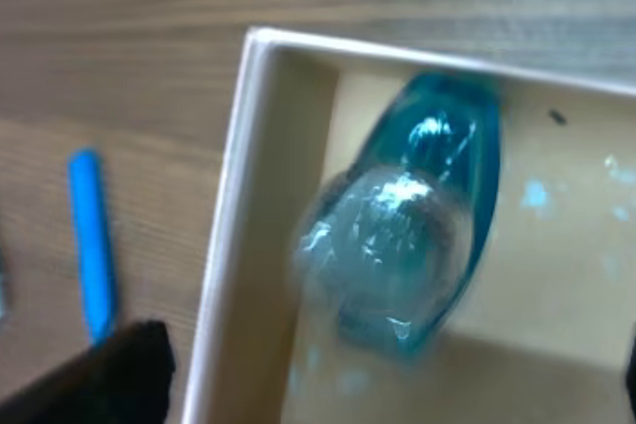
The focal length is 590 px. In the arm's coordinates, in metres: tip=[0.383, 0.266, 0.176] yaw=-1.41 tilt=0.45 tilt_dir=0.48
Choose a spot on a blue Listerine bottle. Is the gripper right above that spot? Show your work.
Blue Listerine bottle: pixel (394, 225)
Going straight down, the gripper lands at: (432, 255)
Error right in the image ≈ -0.012 m
Error up in the image ≈ 0.009 m
Image right, in the arm's axes = (cos(yaw), sin(yaw)) = (cos(-1.41), sin(-1.41)) = (0.160, -0.987)
Image up, in the arm's axes = (-sin(yaw), cos(yaw)) = (0.987, 0.160)
Move = error right × image right + error up × image up = -0.012 × (0.160, -0.987) + 0.009 × (0.987, 0.160) = (0.007, 0.013) m
Target = tip + move = (0.383, 0.266) + (0.007, 0.013) = (0.390, 0.279) m
Distance to move = √(0.007² + 0.013²) = 0.015 m
Lined up (within 0.02 m)? 0.015 < 0.02, so yes
